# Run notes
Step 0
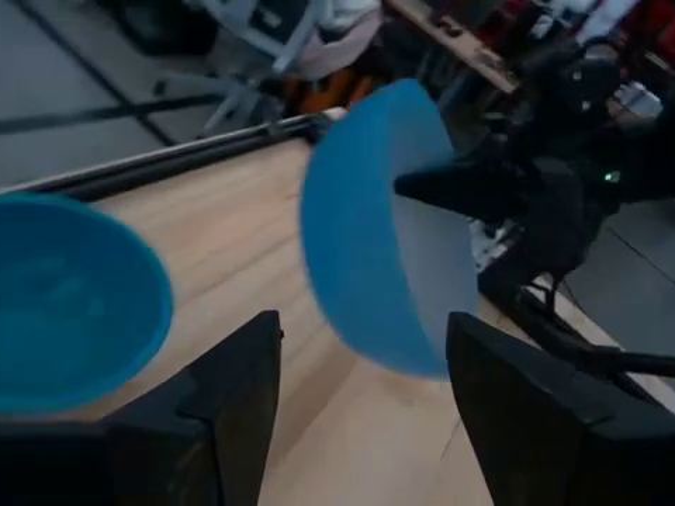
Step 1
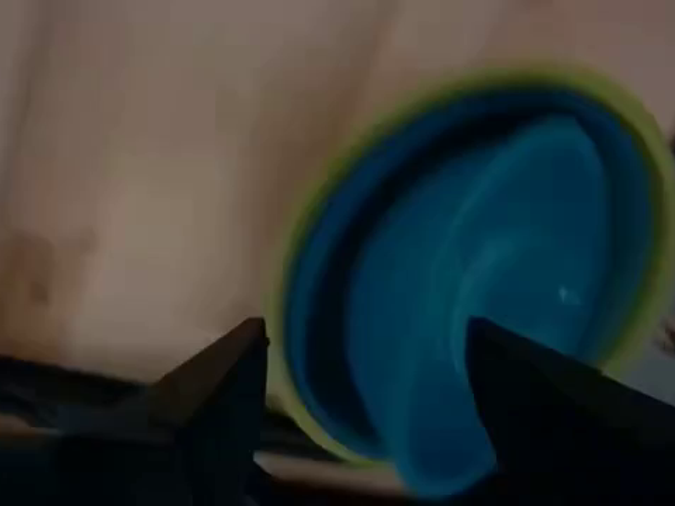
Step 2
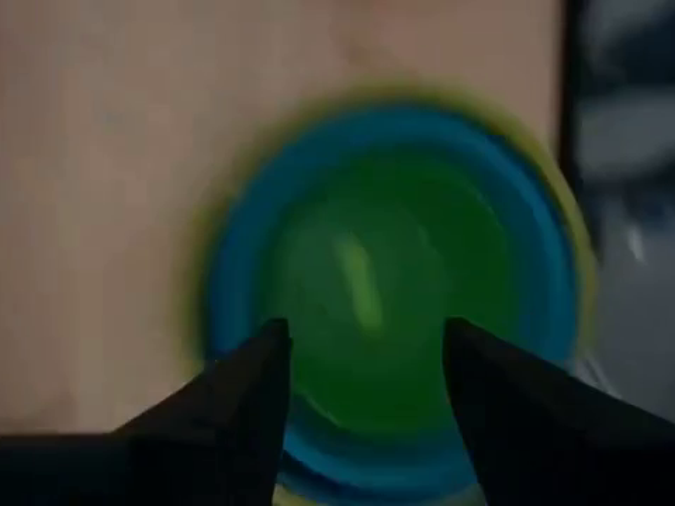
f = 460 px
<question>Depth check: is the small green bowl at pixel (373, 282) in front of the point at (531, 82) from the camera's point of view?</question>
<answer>Yes</answer>
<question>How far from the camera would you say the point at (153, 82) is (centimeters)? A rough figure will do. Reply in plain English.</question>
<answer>Somewhere near 23 centimeters.</answer>
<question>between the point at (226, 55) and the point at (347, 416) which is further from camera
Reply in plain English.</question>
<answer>The point at (226, 55) is further.</answer>
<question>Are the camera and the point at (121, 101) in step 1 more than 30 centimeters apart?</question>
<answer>No</answer>
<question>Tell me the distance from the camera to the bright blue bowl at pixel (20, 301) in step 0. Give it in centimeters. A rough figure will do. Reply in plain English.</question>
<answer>About 30 centimeters from the camera.</answer>
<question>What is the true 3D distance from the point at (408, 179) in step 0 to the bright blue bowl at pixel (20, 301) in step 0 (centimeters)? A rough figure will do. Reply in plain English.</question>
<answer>Approximately 28 centimeters.</answer>
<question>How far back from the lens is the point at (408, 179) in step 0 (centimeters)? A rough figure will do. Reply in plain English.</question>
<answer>Estimated at 31 centimeters.</answer>
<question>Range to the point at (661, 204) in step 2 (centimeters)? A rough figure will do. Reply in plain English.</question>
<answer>33 centimeters, roughly.</answer>
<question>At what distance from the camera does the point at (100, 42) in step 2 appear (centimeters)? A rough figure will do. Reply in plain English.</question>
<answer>Estimated at 22 centimeters.</answer>
